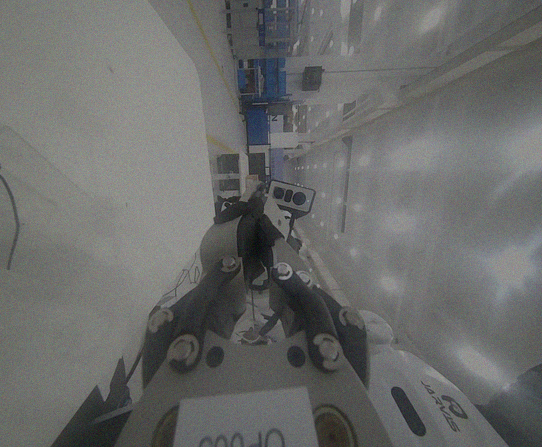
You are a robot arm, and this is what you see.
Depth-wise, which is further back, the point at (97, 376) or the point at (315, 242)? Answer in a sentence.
In terms of distance to the camera, between the point at (97, 376) and the point at (315, 242) the larger belongs to the point at (315, 242).

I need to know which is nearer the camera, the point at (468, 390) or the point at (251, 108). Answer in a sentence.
Measured from the camera, the closer of the point at (468, 390) and the point at (251, 108) is the point at (468, 390).

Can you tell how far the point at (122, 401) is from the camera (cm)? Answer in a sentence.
The point at (122, 401) lies at roughly 66 centimetres from the camera.

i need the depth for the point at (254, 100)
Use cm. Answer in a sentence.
In this image, the depth of the point at (254, 100) is roughly 551 centimetres.

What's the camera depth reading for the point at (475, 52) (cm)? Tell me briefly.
The depth of the point at (475, 52) is 319 centimetres.

